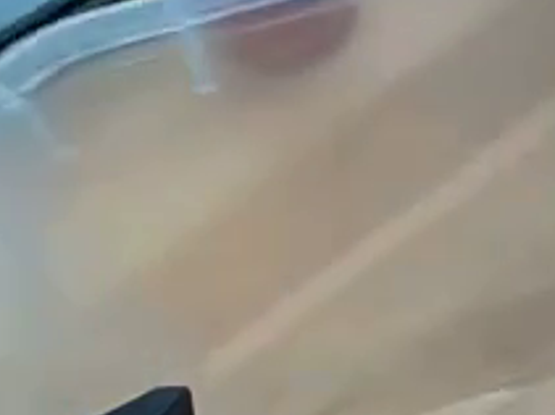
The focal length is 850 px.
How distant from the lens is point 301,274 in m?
0.320

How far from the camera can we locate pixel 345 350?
30.2 cm

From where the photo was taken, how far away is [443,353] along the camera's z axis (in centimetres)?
29.6

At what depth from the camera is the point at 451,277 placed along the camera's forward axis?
31.0 cm

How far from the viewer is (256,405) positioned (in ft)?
0.972

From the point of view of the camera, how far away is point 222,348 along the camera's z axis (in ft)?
1.018

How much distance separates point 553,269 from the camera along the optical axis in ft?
1.000

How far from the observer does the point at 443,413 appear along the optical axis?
11.17 inches

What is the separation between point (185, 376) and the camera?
30.7cm
